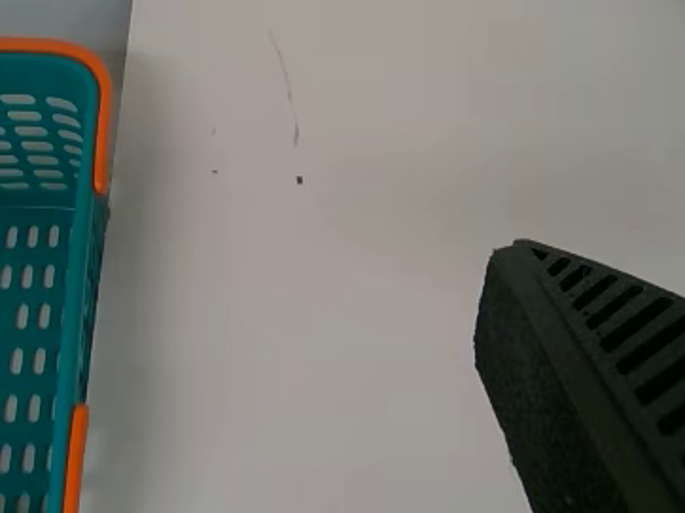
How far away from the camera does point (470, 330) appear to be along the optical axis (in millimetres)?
468

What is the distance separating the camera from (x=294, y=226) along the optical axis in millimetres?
483

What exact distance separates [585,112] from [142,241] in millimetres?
325

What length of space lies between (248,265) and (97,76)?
152 mm

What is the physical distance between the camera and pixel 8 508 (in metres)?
0.484

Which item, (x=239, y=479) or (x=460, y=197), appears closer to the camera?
(x=239, y=479)

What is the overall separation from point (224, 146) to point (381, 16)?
0.166m

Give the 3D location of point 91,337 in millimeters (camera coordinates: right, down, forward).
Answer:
(-152, 49, 440)

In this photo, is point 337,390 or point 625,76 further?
point 625,76

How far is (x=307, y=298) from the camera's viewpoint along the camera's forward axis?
0.464 meters

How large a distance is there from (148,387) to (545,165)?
30.3 cm

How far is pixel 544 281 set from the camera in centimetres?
10.6

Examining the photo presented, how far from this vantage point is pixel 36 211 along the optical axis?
2.009 feet

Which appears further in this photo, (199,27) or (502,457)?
(199,27)

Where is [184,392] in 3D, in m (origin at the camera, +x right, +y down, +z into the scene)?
(-0.093, 0.080, 0.433)

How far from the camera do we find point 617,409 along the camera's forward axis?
3.35 inches

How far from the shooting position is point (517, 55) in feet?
1.827

